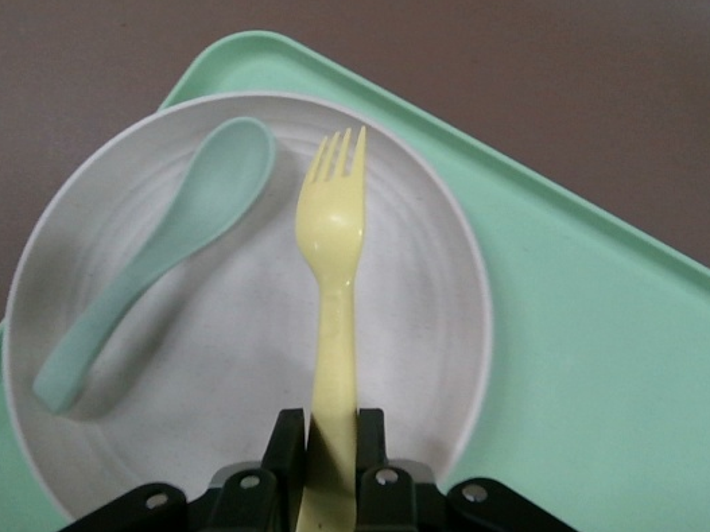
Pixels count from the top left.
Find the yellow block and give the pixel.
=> I can't tell, because I don't see any yellow block.
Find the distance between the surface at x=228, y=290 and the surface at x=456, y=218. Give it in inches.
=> Somewhere around 4.1 inches.
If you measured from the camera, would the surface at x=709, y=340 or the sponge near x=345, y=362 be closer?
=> This image doesn't seem to have a sponge in it.
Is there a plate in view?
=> Yes
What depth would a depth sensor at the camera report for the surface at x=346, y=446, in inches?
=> Its depth is about 5.7 inches.
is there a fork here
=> Yes
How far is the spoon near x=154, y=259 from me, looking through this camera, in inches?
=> I'd estimate 8.6 inches.
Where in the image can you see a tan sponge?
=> No tan sponge in view, so I can't say.
